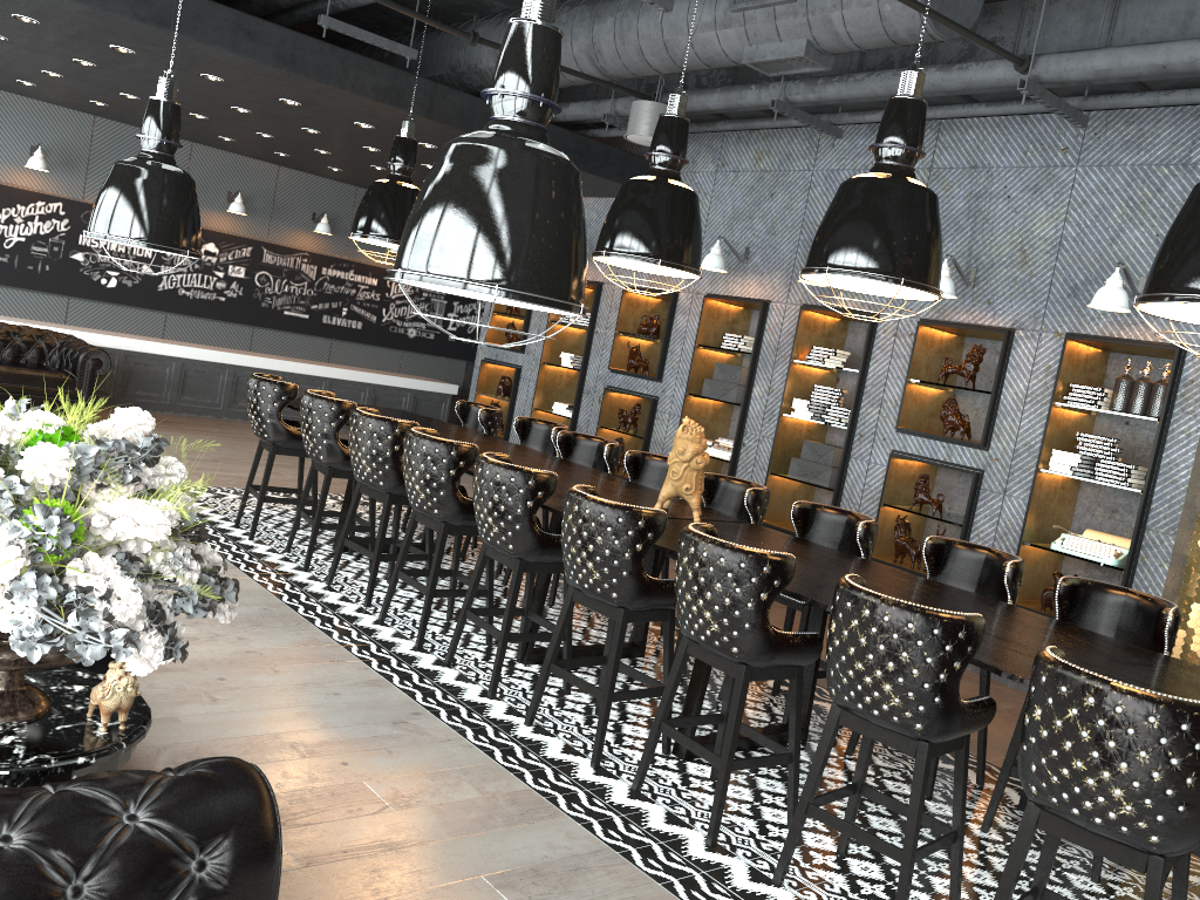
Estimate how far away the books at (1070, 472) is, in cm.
682.5
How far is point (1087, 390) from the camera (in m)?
6.77
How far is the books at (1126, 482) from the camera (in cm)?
660.1
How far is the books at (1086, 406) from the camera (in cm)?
678.8
